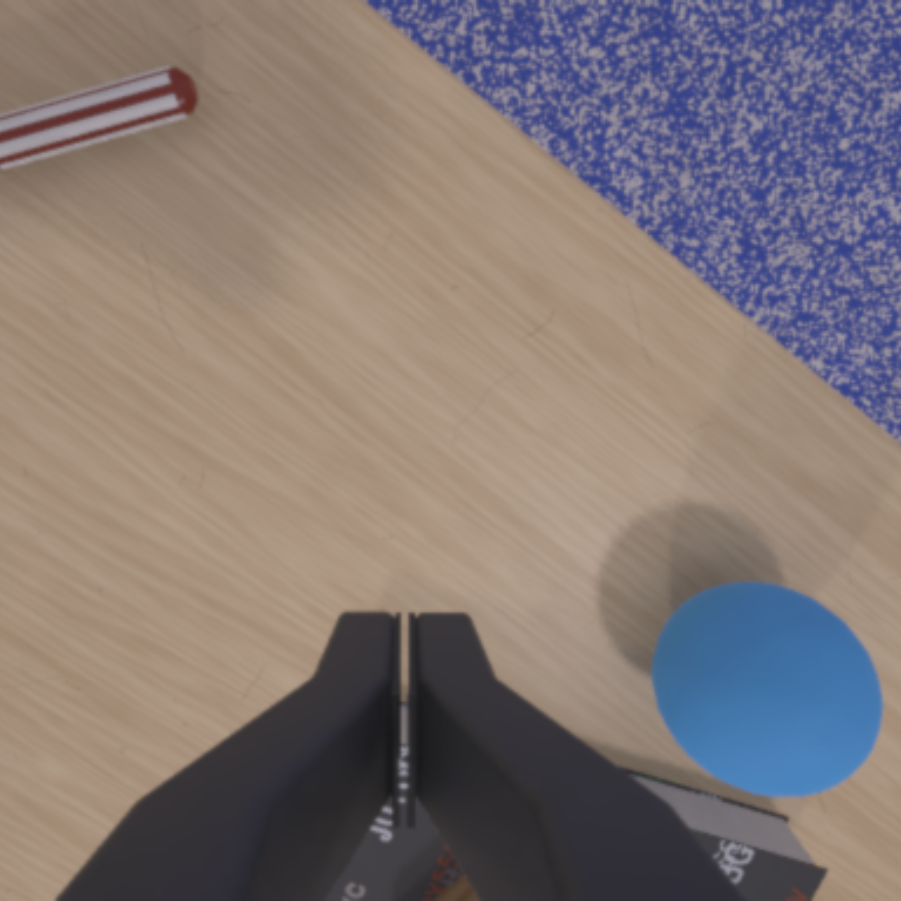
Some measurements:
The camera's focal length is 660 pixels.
(1) How much should the claw move across and up or down to aim at the ball at column 766, row 688 in cm? Use signs: + is right and up.
Solution: [+10.4, -4.9]
(2) Looking at this frame, how far are the fingertips from the spot at column 205, row 26 in cm?
Solution: 20.6
(3) Before grasping the screwdriver at column 52, row 127, what lateral and vertical alignment move is needed in cm? Positive means right and up.
Solution: [-10.8, +11.1]
(4) What's the remaining forward stroke to the ball at column 766, row 688 in cm?
Solution: 7.1
